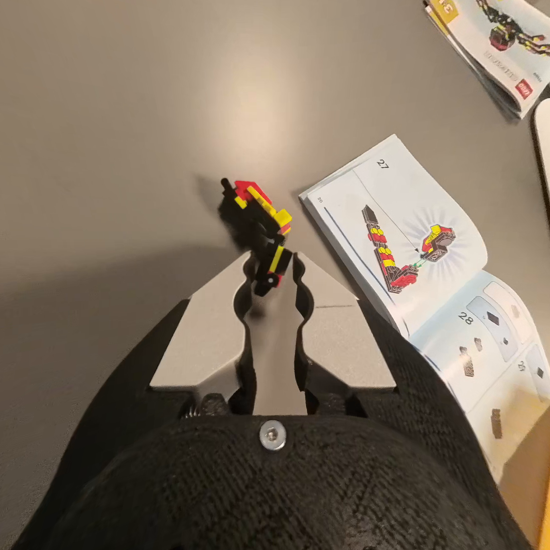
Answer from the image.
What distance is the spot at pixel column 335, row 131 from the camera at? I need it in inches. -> about 7 in
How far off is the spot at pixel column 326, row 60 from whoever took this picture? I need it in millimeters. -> about 181 mm
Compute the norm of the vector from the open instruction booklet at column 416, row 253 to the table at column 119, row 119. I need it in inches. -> about 9 in
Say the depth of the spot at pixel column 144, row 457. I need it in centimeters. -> about 5 cm
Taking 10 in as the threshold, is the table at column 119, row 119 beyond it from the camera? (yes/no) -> no
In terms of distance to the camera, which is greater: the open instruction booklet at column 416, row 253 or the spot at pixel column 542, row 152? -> the spot at pixel column 542, row 152
